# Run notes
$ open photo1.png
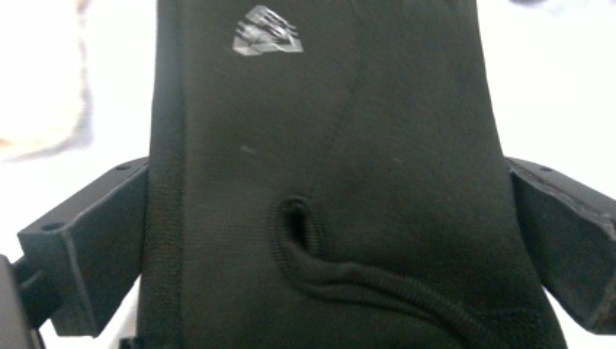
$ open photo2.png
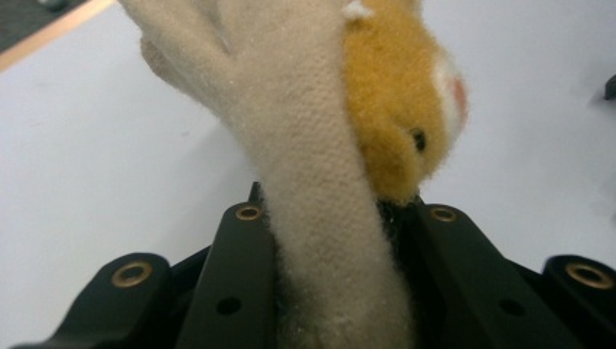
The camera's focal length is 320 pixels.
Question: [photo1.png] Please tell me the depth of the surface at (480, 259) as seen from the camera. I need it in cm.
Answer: Around 7.6 cm

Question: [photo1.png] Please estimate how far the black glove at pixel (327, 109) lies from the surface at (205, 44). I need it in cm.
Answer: Around 4.2 cm

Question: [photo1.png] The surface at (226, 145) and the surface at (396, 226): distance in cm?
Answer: Around 5.0 cm

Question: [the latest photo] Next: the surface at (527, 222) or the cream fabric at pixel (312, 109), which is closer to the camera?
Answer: The cream fabric at pixel (312, 109)

